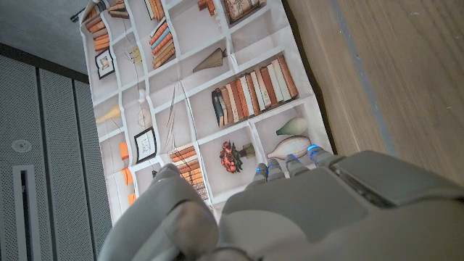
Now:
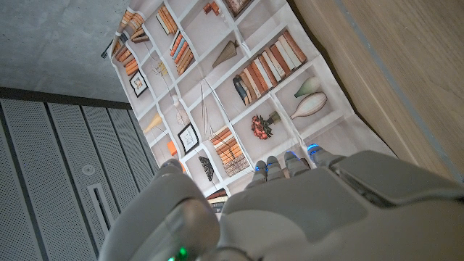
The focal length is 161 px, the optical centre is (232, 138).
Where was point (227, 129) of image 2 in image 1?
[192, 148]
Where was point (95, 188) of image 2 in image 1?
[23, 171]
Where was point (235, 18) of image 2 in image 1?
[230, 25]
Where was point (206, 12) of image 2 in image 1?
[200, 9]
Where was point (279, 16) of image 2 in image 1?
[278, 37]
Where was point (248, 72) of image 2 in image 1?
[230, 89]
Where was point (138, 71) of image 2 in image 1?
[107, 49]
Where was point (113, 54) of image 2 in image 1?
[84, 21]
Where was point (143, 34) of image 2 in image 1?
[124, 9]
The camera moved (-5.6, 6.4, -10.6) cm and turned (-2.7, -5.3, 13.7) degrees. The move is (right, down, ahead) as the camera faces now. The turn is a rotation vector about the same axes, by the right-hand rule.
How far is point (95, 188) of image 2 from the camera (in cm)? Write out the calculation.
Same point in image 1: (23, 171)
Lens distortion: small
With the camera's turn undone = (23, 171) rotated by (2.7, 5.3, -13.7) degrees = (72, 202)
Shift in x = 72 − 95 = -23 px
Pixels from centre = 72 − 232 = -160 px
Depth = (focal length × move right − pixels from centre × move ahead) ÷ shift = (161 × (-5.6) − (-160) × (-10.6)) ÷ (-23) = (-901.6 − 1696) ÷ (-23) = -2597.6 ÷ (-23) = 112.9 cm
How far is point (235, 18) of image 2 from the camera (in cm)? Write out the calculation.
Same point in image 1: (230, 25)
Lens distortion: small, but non-square pixels can throw off triangulation
Estimated depth ≈ 64.9 cm
